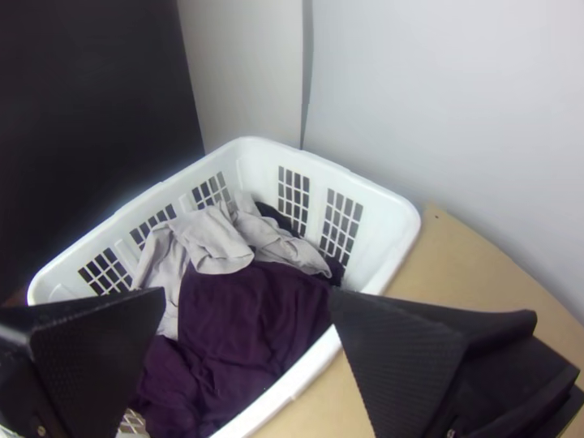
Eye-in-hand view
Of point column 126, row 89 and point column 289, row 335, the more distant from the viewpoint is point column 126, row 89.
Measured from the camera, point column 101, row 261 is 16.4 inches away.
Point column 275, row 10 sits 21.7 inches from the camera.
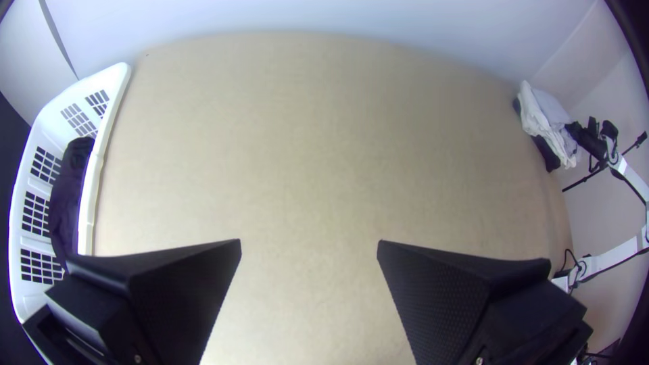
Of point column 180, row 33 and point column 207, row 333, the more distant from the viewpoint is point column 180, row 33.
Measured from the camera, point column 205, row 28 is 17.5 inches away.
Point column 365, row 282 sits 10.3 inches from the camera.
